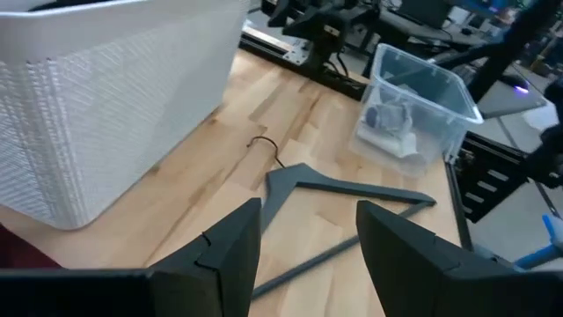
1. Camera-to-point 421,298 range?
approx. 2.6 in
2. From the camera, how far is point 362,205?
approx. 4.0 in
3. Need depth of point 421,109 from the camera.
approx. 18.4 in
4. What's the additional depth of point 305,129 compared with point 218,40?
approx. 8.7 in
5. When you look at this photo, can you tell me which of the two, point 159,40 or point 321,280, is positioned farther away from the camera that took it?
point 321,280
